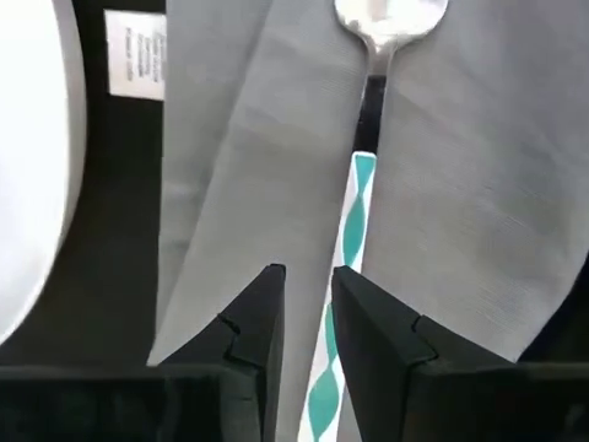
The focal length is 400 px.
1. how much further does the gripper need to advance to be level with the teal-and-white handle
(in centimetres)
2.1
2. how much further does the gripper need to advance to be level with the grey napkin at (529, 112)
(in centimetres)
1.2
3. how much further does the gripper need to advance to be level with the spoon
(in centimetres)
1.8
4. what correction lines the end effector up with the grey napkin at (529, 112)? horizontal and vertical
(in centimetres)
5.5 to the right, 4.6 up
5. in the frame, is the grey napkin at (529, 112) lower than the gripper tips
no
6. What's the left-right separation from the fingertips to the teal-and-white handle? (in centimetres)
1.1 to the right
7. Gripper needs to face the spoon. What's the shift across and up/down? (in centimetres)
1.7 to the right, 6.8 up
